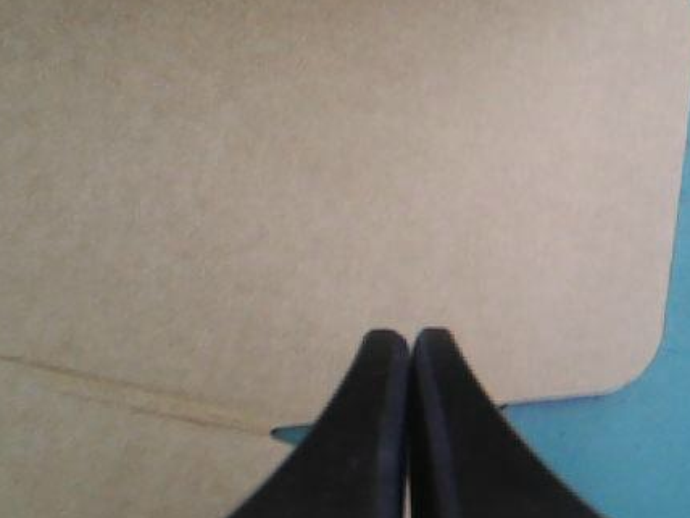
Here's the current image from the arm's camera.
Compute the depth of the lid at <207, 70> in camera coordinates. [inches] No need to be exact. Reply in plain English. 9 inches or so.
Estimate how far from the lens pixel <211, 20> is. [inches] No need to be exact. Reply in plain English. Pixel <211, 20> sits about 9 inches away.
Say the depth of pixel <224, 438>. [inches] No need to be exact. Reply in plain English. About 9 inches.
